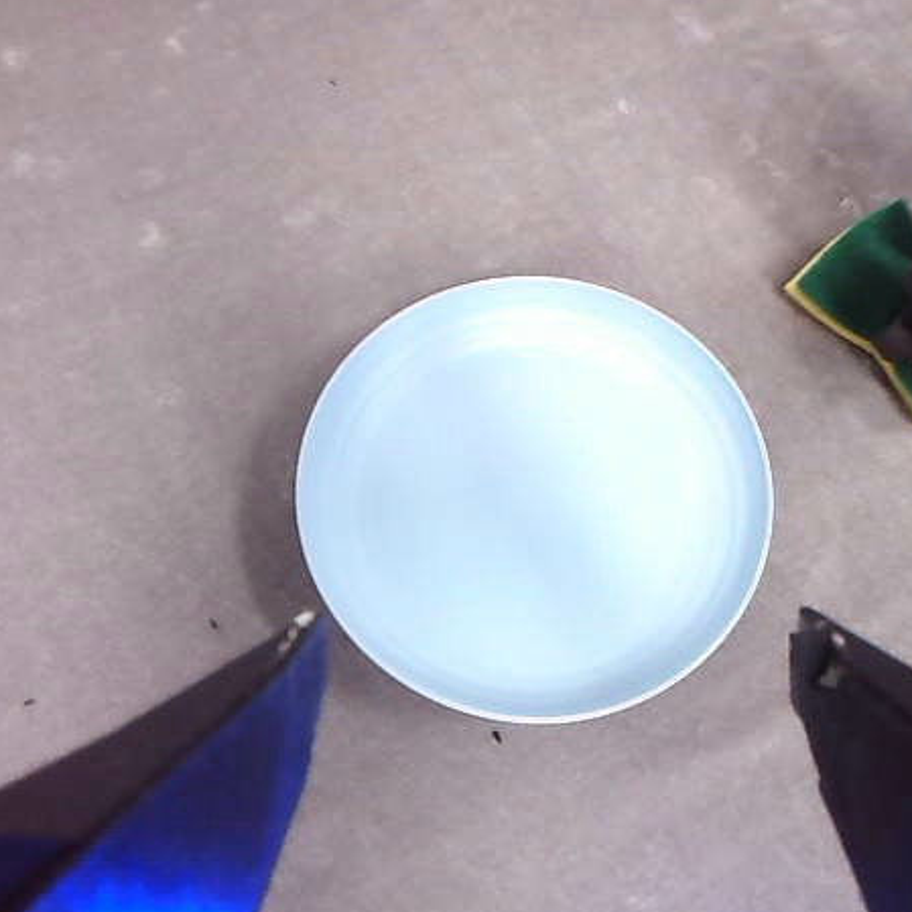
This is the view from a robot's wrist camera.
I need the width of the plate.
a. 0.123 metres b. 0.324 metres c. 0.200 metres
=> c
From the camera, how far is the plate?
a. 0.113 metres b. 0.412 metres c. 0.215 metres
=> b
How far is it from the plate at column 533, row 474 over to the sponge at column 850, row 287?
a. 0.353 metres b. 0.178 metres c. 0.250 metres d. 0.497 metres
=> b
